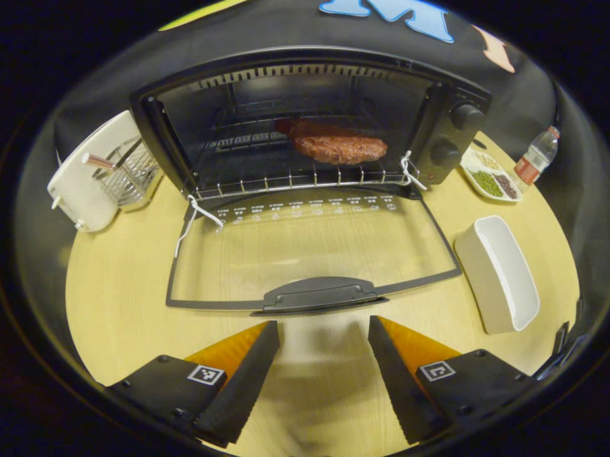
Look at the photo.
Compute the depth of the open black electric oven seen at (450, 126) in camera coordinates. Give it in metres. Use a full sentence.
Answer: Looking through the camera, the open black electric oven seen at (450, 126) is about 0.140 m away.
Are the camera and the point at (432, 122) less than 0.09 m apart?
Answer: no
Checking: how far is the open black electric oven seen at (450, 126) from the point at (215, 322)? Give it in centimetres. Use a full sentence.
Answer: Measured in 3D, the distance from the open black electric oven seen at (450, 126) to the point at (215, 322) is 32.6 cm.
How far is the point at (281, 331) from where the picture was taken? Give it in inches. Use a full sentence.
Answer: The distance between the lens and the point at (281, 331) is 6.3 in.
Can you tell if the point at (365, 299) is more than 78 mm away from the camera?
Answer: yes
